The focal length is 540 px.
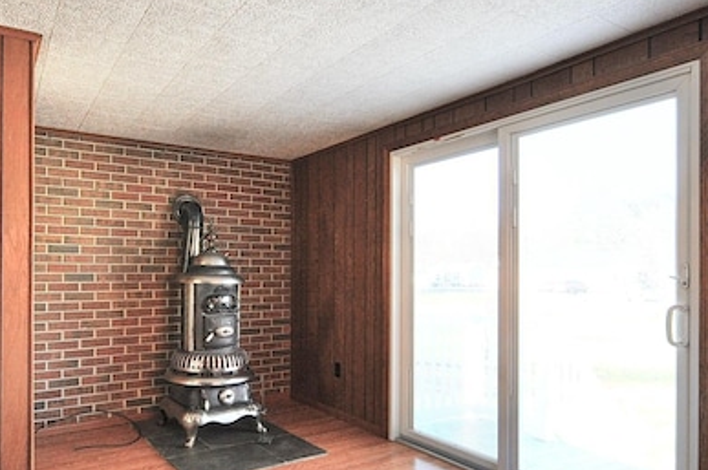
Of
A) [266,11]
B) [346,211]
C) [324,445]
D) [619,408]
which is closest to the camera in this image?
[266,11]

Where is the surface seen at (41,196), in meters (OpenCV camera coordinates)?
(-2.23, -0.27, 3.65)

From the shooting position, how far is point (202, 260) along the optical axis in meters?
3.69

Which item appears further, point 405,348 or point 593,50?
point 405,348

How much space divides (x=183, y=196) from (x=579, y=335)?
2.95 m

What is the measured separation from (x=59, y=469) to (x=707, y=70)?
373cm

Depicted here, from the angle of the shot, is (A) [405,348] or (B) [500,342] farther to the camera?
(A) [405,348]

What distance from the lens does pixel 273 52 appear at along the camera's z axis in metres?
2.57

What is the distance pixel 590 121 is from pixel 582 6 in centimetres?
70

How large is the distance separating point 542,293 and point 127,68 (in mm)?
2432

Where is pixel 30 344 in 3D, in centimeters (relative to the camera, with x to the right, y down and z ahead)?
(-144, 49, 224)

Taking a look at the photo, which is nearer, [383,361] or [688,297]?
[688,297]

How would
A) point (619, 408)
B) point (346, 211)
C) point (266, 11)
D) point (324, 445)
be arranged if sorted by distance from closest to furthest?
point (266, 11) → point (619, 408) → point (324, 445) → point (346, 211)

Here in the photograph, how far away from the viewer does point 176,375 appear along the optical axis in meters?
3.57

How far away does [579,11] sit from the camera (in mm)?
2309

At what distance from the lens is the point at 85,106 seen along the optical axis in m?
3.24

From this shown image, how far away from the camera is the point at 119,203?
13.1 feet

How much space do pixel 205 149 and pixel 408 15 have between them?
256 cm

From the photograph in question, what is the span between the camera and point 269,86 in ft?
9.94

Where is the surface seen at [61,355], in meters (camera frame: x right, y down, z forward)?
(-2.12, 0.87, 3.67)

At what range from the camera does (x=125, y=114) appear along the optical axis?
135 inches

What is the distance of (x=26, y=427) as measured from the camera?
220 centimetres

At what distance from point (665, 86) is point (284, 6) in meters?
1.63
